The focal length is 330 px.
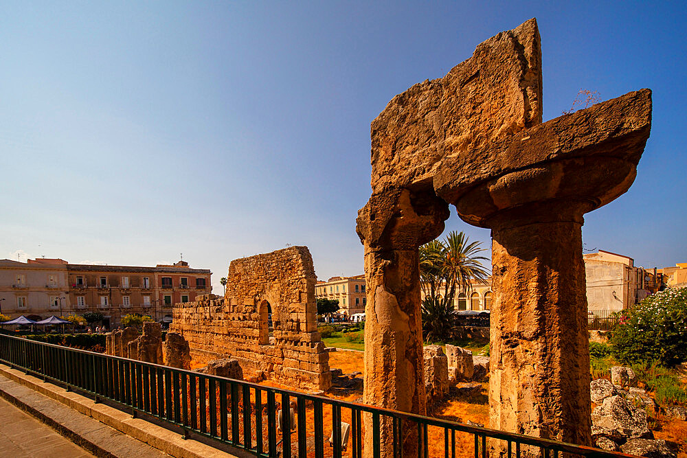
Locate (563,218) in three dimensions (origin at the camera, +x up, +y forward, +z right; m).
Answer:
(0.09, 2.78, 1.85)

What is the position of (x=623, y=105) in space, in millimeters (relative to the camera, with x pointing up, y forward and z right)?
(828, 2213, 1874)

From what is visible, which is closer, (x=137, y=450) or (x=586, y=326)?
(x=586, y=326)

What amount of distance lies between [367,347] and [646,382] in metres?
8.52

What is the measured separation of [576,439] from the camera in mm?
2613

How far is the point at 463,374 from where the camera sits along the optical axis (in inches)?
409

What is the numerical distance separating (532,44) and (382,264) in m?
2.66

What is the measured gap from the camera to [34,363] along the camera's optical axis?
262 inches

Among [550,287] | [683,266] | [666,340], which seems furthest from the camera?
[683,266]

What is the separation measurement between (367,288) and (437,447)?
3.41m

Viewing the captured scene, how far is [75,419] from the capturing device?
4.38 meters

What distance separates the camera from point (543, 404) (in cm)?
267

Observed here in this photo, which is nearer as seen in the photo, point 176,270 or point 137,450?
point 137,450

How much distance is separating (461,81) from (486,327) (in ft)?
69.5

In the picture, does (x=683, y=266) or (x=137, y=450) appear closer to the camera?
(x=137, y=450)

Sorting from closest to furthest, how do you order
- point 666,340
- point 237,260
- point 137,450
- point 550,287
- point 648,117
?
point 648,117
point 550,287
point 137,450
point 666,340
point 237,260

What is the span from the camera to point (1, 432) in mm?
4391

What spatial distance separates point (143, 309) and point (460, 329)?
36514mm

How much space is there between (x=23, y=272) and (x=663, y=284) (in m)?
64.2

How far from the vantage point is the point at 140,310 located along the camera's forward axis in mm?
39125

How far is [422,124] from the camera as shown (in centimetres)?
379

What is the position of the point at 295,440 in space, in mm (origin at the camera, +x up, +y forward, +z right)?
(-3956, 6180, -893)

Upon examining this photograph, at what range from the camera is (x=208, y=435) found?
3.34m
